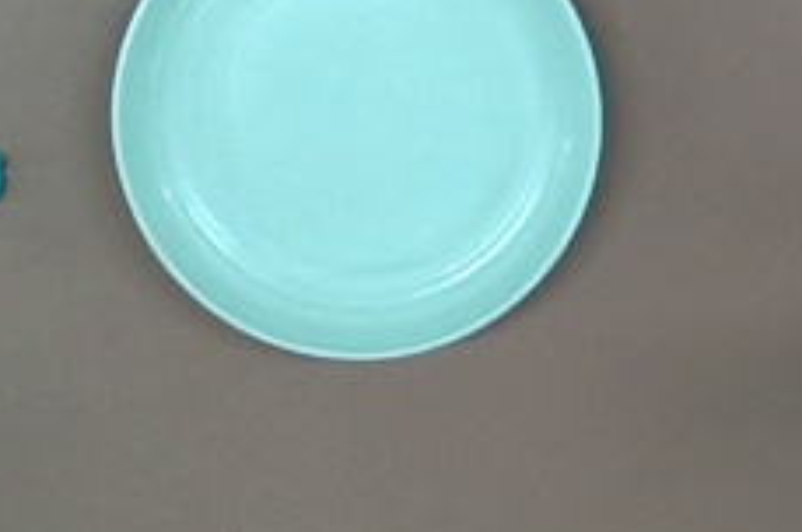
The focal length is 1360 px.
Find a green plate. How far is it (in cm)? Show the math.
Pixel: (355, 89)
Edge pixels: (113, 119), (600, 119)
Apparent size = 600 − 113 = 487 px
Physical size ≈ 19.9 cm
Depth = focal length × physical size / apparent size = 1360 × 19.9 / 487 = 55.6 cm
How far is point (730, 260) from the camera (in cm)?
59.0
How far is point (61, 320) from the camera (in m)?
0.59
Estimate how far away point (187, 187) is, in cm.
57.1
